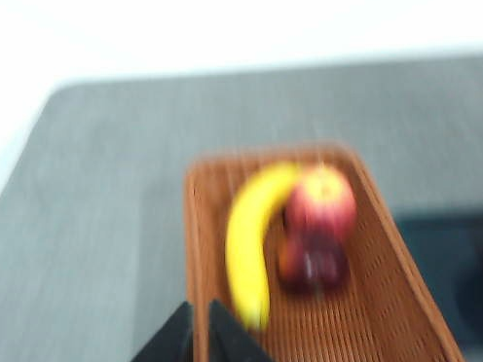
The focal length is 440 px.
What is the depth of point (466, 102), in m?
0.65
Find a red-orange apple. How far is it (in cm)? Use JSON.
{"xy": [322, 202], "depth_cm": 41.8}
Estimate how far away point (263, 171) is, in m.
0.49
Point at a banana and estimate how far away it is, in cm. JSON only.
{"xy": [266, 192], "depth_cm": 46.3}
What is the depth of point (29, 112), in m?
0.81
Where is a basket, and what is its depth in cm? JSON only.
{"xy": [372, 348], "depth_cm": 37.9}
